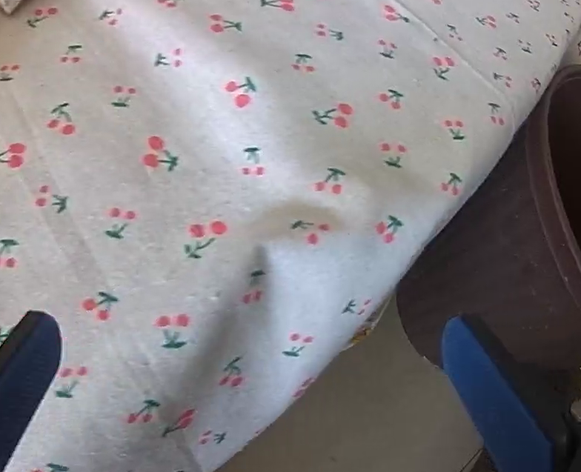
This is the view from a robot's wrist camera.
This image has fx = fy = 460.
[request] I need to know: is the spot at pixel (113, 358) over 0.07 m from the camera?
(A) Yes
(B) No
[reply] (A) Yes
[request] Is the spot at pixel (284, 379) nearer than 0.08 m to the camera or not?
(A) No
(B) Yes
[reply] (A) No
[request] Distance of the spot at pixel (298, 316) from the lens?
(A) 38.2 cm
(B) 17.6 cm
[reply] (B) 17.6 cm
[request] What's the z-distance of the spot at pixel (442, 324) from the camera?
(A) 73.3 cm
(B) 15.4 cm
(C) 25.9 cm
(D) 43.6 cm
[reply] (D) 43.6 cm
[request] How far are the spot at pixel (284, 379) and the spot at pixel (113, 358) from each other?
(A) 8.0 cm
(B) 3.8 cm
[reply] (A) 8.0 cm
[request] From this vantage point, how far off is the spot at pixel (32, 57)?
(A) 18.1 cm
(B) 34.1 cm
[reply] (A) 18.1 cm
